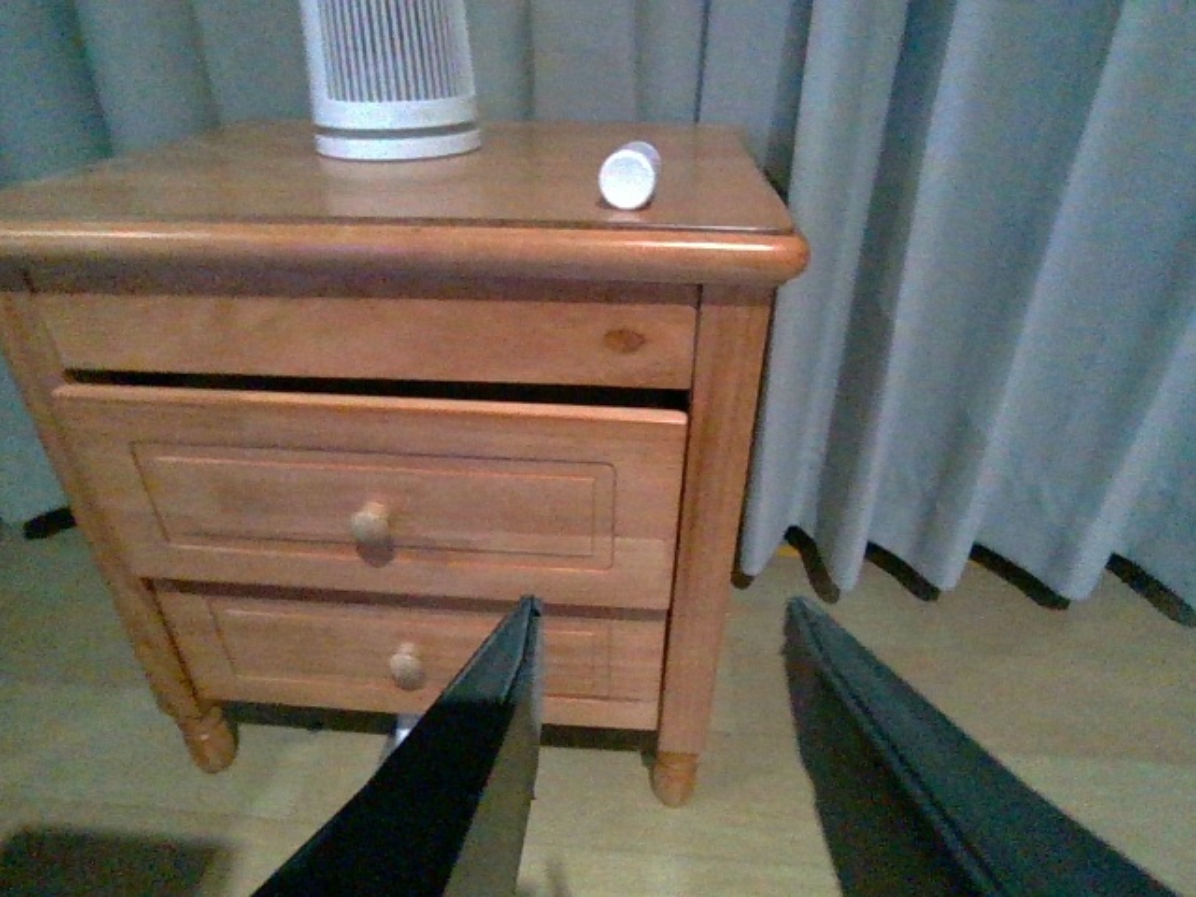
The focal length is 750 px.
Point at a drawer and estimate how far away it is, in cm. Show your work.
Position in the image: (479, 499)
Edges: (86, 479), (677, 510)
Span in pixels = √((677 − 86)² + (510 − 479)²) = 592 px
Actual span ≈ 40.0 cm
Distance = focal length × actual span ÷ span in pixels = 750 × 40.0 ÷ 592 = 50.7 cm
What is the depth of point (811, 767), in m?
0.08
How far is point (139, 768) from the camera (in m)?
0.69
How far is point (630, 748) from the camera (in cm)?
70.7
